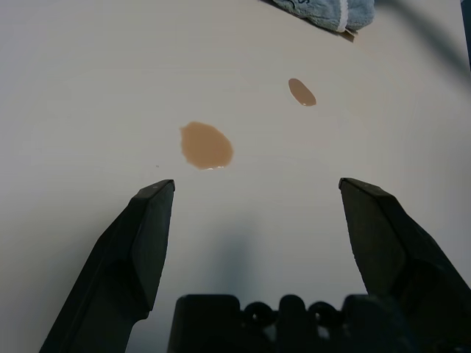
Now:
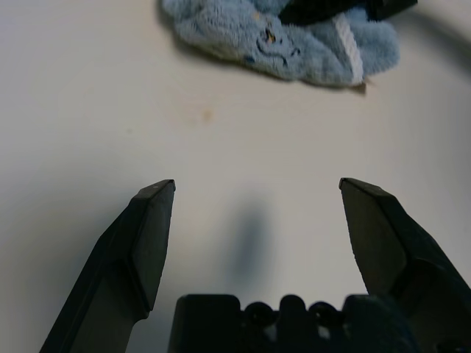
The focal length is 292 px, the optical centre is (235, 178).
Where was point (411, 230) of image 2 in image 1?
on the gripper
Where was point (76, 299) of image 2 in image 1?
on the gripper
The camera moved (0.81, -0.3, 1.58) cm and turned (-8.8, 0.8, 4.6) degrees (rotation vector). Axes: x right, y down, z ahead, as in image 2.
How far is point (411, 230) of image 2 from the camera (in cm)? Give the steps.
In image 1: it moves with the camera, so can't triangulate
Depth ≈ 8.3 cm
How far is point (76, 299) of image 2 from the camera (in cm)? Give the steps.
In image 1: it moves with the camera, so can't triangulate
Depth ≈ 6.7 cm
